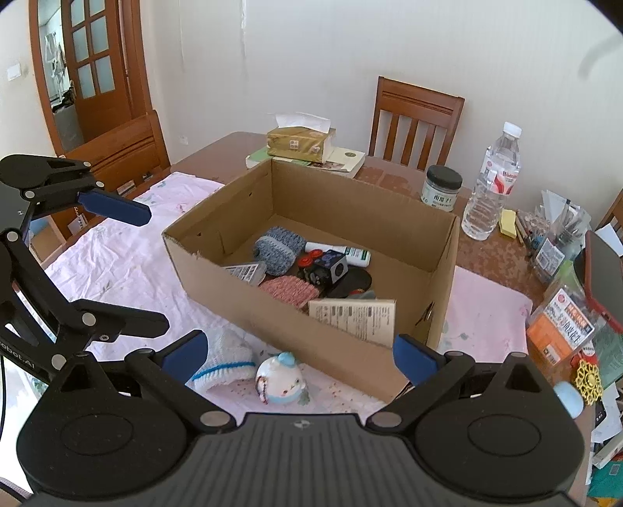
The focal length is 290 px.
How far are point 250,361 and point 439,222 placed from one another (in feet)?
0.92

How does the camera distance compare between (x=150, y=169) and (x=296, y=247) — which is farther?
(x=150, y=169)

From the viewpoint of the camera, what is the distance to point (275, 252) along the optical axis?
366 mm

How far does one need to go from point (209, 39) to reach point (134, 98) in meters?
0.78

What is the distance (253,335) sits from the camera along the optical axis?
32.5 cm

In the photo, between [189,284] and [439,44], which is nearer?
[189,284]

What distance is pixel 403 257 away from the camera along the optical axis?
0.41m

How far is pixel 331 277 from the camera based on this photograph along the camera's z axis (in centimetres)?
35.7

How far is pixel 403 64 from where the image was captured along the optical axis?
0.96 m

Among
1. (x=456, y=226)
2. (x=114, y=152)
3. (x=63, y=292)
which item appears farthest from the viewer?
(x=114, y=152)

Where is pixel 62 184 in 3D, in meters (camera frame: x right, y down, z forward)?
(-0.158, -0.055, 0.136)

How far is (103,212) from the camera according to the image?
166 millimetres

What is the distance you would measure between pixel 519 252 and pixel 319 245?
15.61 inches

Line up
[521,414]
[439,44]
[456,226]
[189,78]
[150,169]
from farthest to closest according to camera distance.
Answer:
1. [189,78]
2. [439,44]
3. [150,169]
4. [456,226]
5. [521,414]

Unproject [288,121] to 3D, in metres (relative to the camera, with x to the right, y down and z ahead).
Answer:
(-0.029, -0.324, 0.591)

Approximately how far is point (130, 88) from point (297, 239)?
2.12 meters

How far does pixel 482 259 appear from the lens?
42.6 cm

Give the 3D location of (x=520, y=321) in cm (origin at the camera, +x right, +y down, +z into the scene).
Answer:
(31.3, 7.7, 32.3)

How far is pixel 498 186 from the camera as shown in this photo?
0.38 metres

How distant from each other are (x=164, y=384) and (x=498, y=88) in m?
1.36

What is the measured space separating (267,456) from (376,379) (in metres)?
0.22

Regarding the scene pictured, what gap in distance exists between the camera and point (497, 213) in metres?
0.41

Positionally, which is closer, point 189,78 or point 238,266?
point 238,266
